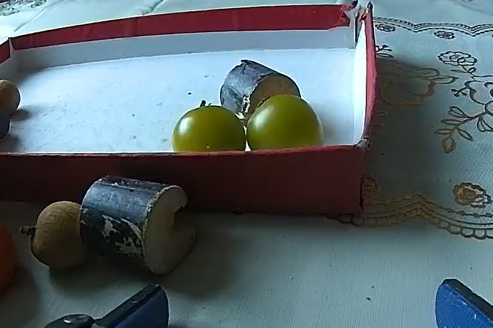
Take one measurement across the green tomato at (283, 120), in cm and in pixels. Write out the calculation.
Actual size ≈ 3.2 cm
Edges: (247, 123), (318, 119)
Size in the image = √((318 - 247)² + (123 - 119)²) = 71 px
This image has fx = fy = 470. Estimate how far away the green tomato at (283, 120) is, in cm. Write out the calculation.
Distance from the camera = focal length · actual size / size in the image = 470 · 3.2 / 71 = 21.2 cm
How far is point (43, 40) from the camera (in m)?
0.348
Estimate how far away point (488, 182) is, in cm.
21.1
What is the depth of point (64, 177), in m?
0.191
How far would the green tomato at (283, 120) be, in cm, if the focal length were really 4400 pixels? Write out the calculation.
Distance from the camera = focal length · actual size / size in the image = 4400 · 3.2 / 71 = 198.3 cm
